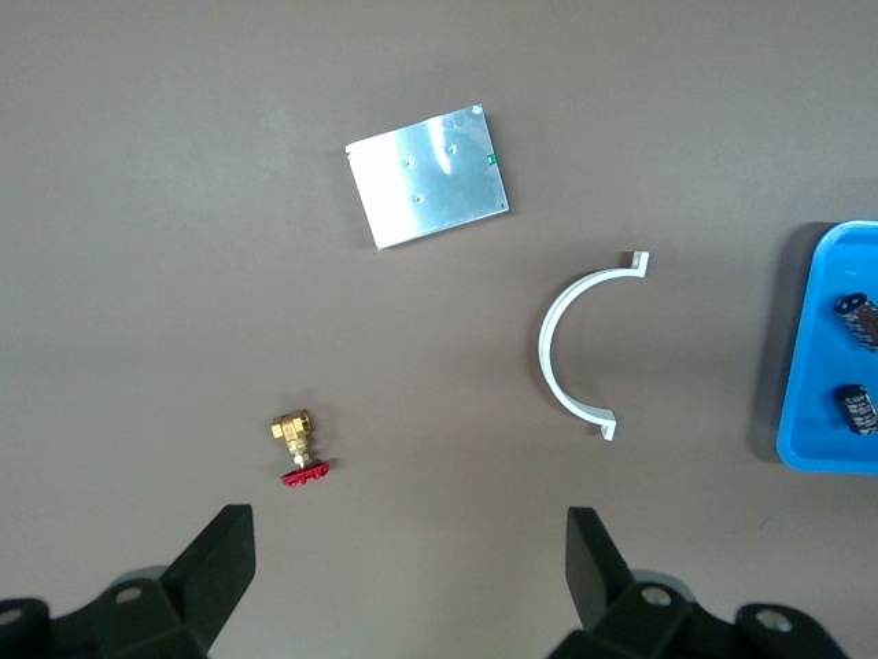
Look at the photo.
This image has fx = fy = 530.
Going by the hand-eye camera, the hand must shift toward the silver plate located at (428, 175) up.
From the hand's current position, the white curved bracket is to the right.
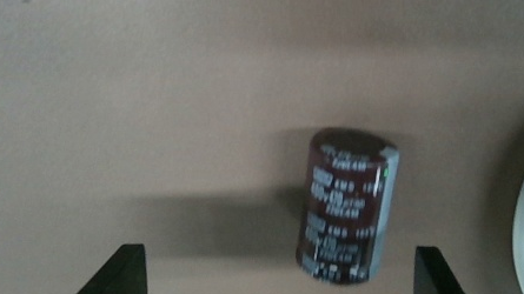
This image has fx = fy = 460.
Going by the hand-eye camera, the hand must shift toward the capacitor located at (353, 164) up.
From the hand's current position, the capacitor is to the right.
